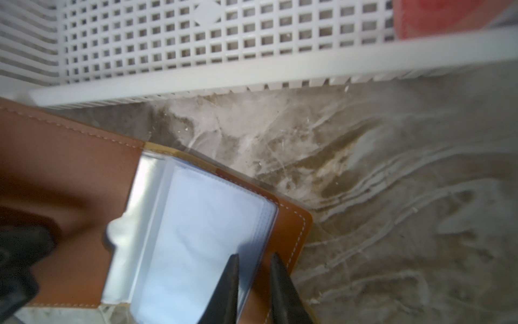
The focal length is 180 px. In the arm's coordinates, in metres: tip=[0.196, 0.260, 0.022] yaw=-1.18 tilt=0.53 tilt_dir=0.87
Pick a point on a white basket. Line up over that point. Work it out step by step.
White basket: pixel (87, 53)
Going straight down, the gripper lands at: (253, 262)
Error right in the picture ≈ -0.114 m
Error up in the picture ≈ 0.119 m
Picture right, in the arm's axes = (cos(yaw), sin(yaw)) = (cos(-1.18), sin(-1.18)) = (0.381, -0.925)
Picture up, in the arm's axes = (-sin(yaw), cos(yaw)) = (0.925, 0.381)
Move = error right × picture right + error up × picture up = -0.114 × (0.381, -0.925) + 0.119 × (0.925, 0.381) = (0.067, 0.151) m
New position = tip + move = (0.196, 0.260) + (0.067, 0.151) = (0.263, 0.411) m
Length of the move = √(0.067² + 0.151²) = 0.165 m
Lined up before the move (within 0.02 m)? 0.165 ≥ 0.02, so no
